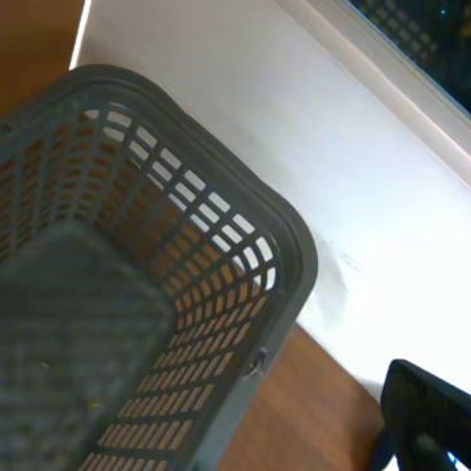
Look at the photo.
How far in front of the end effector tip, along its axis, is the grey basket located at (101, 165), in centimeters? 42.1 cm.
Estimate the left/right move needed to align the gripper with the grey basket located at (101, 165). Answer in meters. Left: 0.091 m.
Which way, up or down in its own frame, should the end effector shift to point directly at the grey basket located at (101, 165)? Down.
